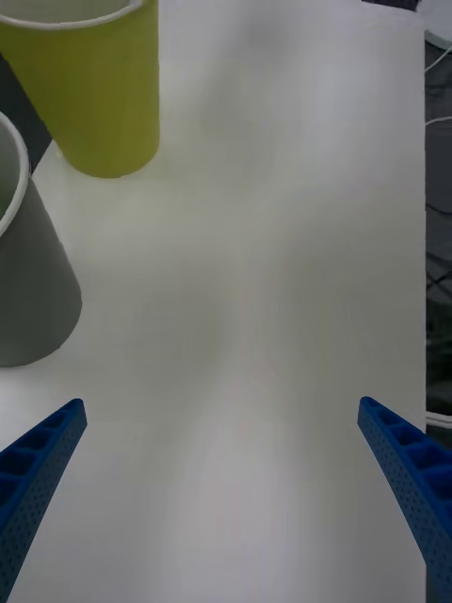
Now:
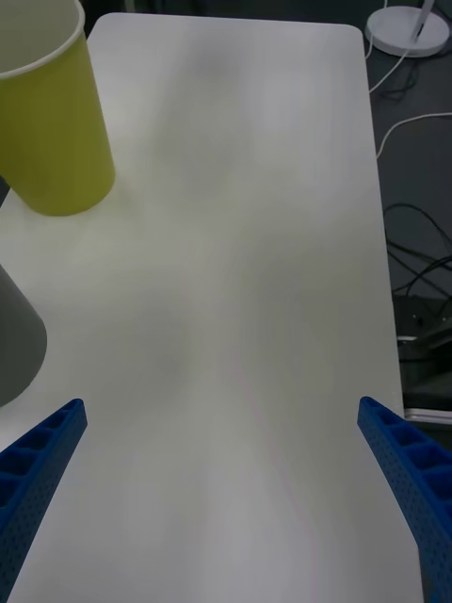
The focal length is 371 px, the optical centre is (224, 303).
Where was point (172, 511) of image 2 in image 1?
[196, 485]
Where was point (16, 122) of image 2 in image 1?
[79, 75]
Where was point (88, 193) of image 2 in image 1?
[133, 157]
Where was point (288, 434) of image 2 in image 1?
[313, 425]
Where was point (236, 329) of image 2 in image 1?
[271, 315]
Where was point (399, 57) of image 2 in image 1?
[444, 50]
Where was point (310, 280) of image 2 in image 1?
[348, 276]
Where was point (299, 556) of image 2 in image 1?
[314, 541]
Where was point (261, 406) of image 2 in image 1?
[289, 395]
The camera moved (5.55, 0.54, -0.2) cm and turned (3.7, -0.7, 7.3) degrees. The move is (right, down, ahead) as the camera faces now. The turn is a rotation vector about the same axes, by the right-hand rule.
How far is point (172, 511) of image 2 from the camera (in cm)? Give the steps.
Match in image 1: (196, 485)
Lens distortion: small
With the camera's turn undone = (196, 485) rotated by (-3.7, 0.7, -7.3) degrees = (225, 517)
Parallax in x = 225 - 172 = 53 px
Pixels from centre = 225 - 224 = 1 px
Depth = (focal length * move right - pixels from centre * move ahead) / parallax = (371 * 5.55 - 1 * (-0.2)) / 53 = (2059.05 - (-0.2)) / 53 = 2059.25 / 53 = 38.9 cm
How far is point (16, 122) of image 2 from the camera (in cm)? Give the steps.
Match in image 1: (79, 75)
Lens distortion: small
With the camera's turn undone = (79, 75) rotated by (-3.7, 0.7, -7.3) degrees = (64, 127)
Parallax in x = 64 - 16 = 48 px
Pixels from centre = 64 - 224 = -160 px
Depth = (focal length * move right - pixels from centre * move ahead) / parallax = (371 * 5.55 - (-160) * (-0.2)) / 48 = (2059.05 - 32) / 48 = 2027.05 / 48 = 42.2 cm
